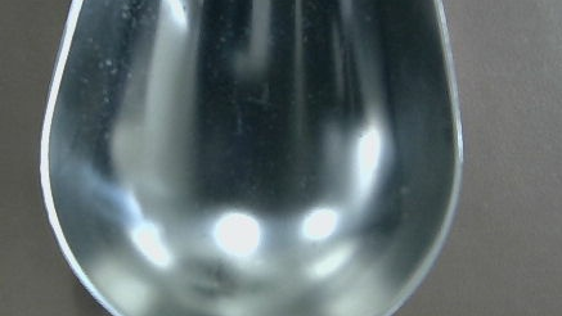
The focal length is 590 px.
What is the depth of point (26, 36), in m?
0.18
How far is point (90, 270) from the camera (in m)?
0.14
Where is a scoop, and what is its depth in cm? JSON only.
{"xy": [251, 141], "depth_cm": 16.9}
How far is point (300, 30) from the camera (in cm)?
16.9
